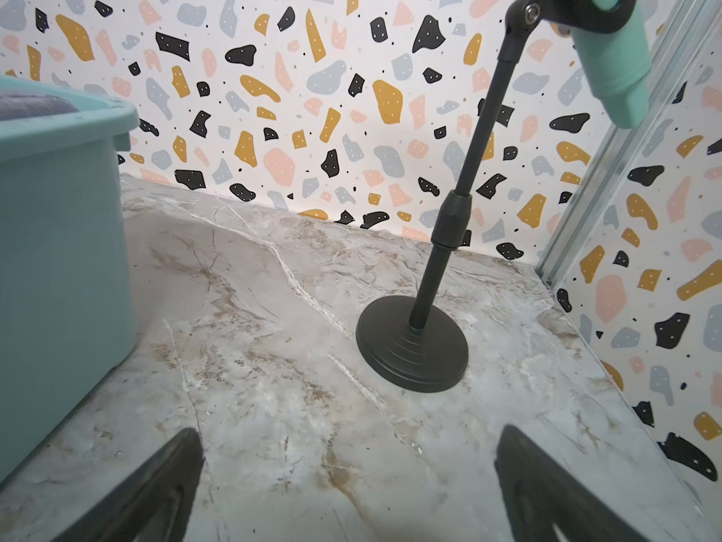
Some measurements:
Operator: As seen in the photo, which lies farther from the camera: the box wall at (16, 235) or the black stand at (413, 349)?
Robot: The black stand is more distant.
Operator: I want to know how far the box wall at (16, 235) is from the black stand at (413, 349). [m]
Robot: Straight line: 0.270 m.
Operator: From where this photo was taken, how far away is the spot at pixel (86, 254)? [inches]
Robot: It's about 7.0 in away.
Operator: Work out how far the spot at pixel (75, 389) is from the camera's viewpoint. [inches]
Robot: About 7.7 in from the camera.
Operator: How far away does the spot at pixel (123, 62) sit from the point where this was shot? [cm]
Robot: Looks like 46.7 cm.
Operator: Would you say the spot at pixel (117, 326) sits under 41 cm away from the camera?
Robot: Yes.
